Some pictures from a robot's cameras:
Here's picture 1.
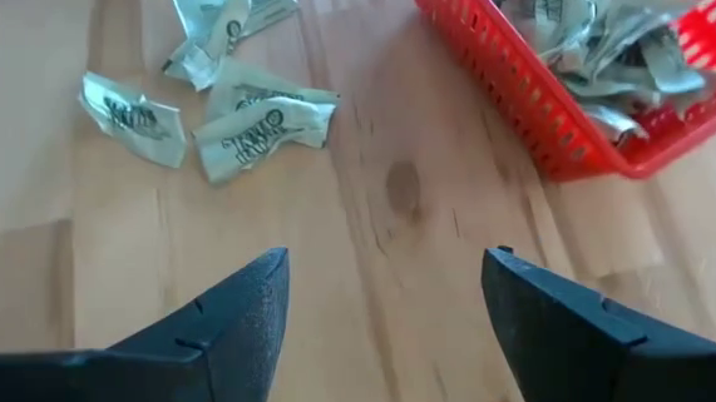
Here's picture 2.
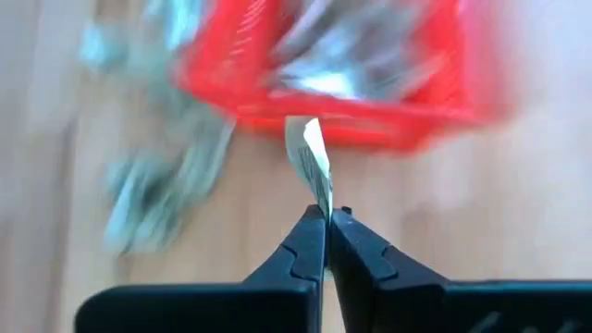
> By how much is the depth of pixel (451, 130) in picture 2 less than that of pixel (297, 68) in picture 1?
0.03 m
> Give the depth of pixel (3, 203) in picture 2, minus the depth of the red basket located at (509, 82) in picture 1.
0.04 m
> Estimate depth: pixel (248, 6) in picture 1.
0.21 m
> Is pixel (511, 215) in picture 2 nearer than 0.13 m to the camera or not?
nope
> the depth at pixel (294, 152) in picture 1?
0.20 m
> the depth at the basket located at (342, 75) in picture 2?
0.19 m
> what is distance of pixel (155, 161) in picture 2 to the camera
0.21 m
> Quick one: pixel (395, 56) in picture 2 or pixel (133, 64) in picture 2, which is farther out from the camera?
pixel (133, 64) in picture 2
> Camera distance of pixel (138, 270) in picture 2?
0.19 m
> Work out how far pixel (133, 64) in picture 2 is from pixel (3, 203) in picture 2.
0.14 m
